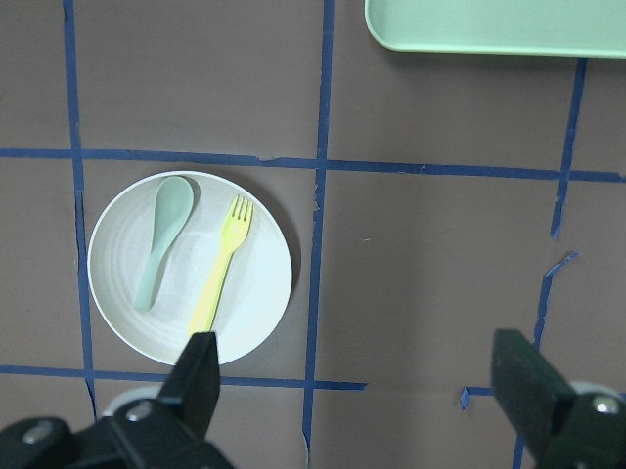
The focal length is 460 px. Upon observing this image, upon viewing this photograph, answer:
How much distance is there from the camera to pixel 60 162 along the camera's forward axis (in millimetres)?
449

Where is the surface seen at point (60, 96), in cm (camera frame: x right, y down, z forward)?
(-24.9, -13.1, 43.5)

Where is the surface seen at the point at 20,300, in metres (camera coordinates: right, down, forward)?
(-0.316, 0.071, 0.479)

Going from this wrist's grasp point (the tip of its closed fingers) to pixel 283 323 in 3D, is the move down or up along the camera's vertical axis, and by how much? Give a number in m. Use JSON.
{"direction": "down", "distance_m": 0.058}

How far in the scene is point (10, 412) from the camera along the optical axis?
0.504 metres

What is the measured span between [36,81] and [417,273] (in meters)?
0.414

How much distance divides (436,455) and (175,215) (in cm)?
38.7

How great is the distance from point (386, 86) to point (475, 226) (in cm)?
16.4

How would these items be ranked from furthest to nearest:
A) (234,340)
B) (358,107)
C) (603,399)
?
(234,340)
(358,107)
(603,399)

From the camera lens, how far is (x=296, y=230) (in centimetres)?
46.3

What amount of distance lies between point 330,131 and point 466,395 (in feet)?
1.042

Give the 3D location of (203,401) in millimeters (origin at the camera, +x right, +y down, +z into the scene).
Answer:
(-33, 47, 128)

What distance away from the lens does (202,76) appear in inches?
17.00

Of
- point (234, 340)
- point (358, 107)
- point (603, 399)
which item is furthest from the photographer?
point (234, 340)

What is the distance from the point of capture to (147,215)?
45.7 cm

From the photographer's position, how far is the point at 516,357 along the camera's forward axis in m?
0.126

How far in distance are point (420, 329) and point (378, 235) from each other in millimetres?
111

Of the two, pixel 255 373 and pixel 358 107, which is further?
pixel 255 373

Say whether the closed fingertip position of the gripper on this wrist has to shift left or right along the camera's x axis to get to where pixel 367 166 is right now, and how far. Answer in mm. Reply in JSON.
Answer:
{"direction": "right", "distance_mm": 34}

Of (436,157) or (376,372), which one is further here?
(376,372)

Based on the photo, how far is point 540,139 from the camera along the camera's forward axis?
0.443m

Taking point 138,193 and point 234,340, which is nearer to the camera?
point 138,193

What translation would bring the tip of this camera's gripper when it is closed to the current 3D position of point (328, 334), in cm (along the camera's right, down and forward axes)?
(-0.4, 6.9, 32.5)

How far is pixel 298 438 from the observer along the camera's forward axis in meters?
0.509

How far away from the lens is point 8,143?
444 mm

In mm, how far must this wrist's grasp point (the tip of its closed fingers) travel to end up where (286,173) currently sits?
311
